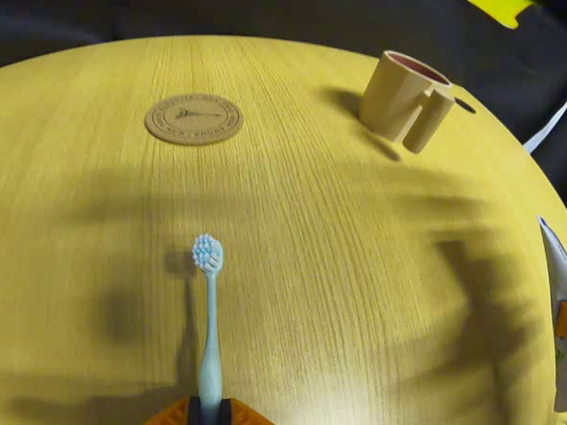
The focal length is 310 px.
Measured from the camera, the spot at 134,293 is 148 millimeters away.
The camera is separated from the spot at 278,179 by 233 millimeters.
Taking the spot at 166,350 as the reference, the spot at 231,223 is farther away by 64 millimeters.
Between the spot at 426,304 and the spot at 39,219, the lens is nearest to the spot at 39,219.
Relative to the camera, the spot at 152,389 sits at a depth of 117 millimeters.
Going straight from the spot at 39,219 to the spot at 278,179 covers 175 millimeters.
